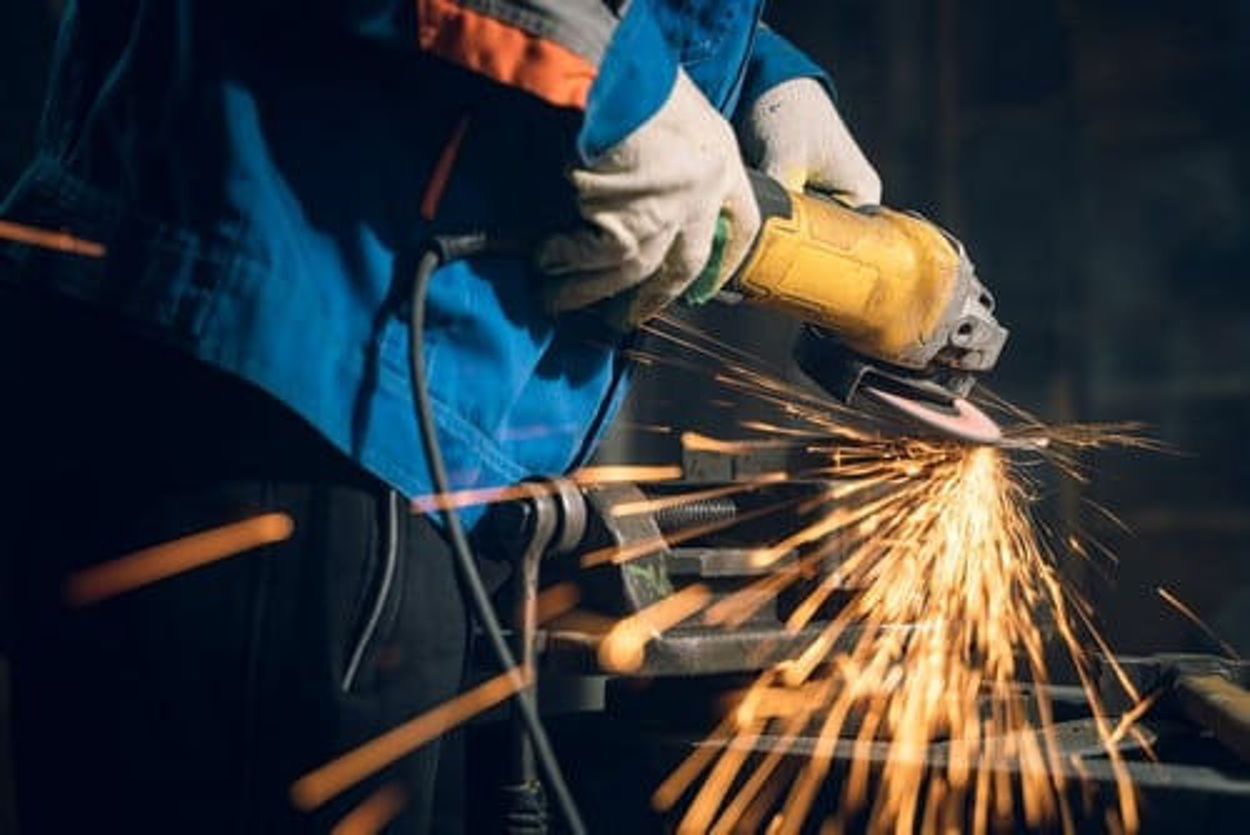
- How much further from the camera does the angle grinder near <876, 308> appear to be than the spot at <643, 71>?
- about 10.7 inches
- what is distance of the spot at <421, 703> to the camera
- about 37.7 inches
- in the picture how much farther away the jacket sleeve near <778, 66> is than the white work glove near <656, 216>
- about 14.8 inches
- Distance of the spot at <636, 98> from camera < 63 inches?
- yes
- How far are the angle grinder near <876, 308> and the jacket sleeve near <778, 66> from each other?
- about 8.9 inches
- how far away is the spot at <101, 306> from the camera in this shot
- about 36.7 inches
